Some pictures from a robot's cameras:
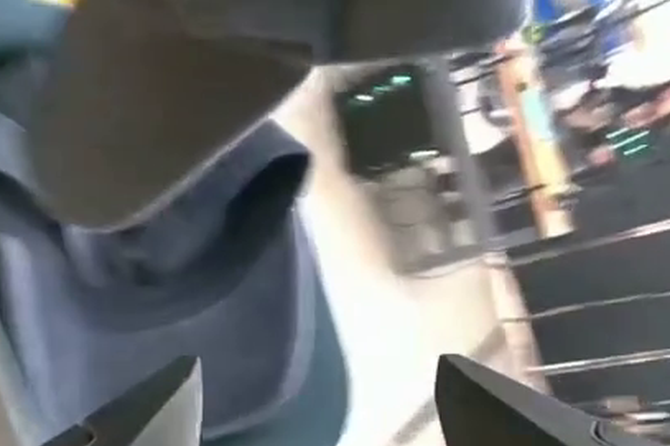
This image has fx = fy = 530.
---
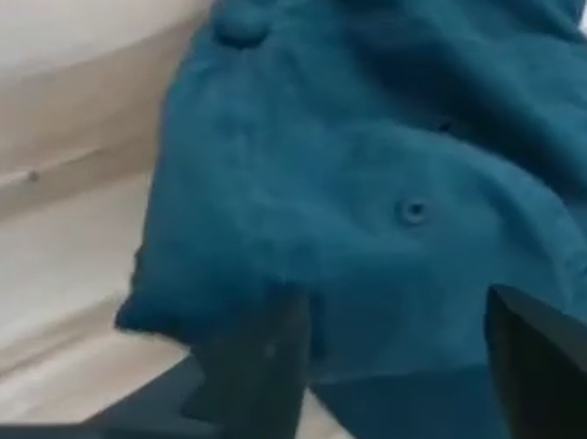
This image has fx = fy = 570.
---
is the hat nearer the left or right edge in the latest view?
Right.
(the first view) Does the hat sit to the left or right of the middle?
Left.
